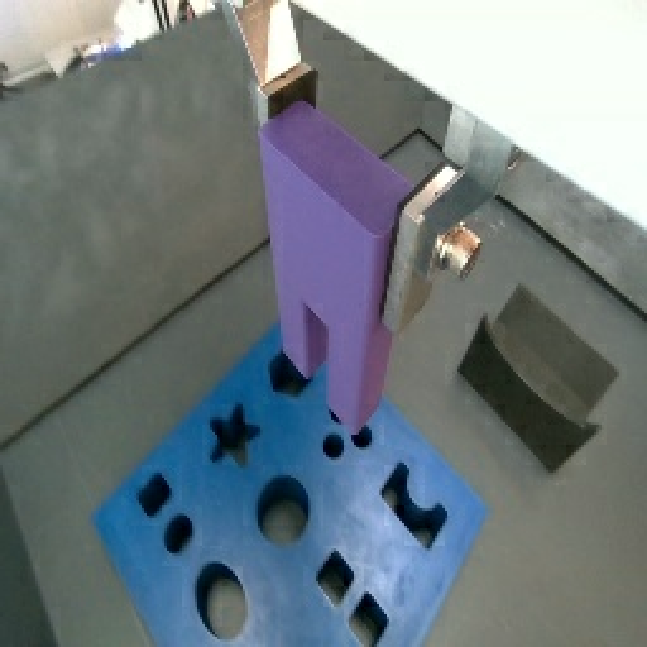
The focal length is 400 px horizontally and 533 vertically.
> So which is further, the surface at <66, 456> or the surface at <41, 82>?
the surface at <41, 82>
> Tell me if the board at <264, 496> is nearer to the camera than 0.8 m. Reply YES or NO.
YES
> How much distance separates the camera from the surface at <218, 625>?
0.323 m
